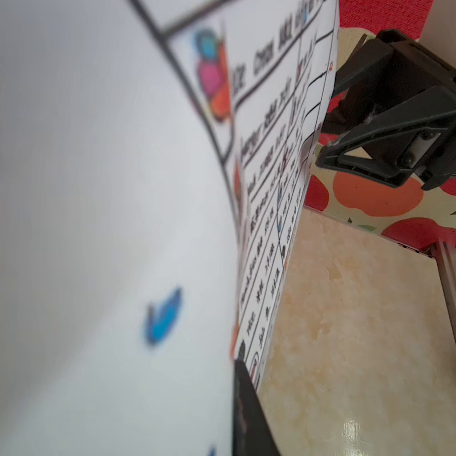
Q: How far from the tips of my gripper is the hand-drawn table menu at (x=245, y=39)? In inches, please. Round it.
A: About 4 in from the hand-drawn table menu at (x=245, y=39).
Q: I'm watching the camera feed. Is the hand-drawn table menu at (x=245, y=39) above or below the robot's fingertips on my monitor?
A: In the frame, the hand-drawn table menu at (x=245, y=39) is above the robot's fingertips.
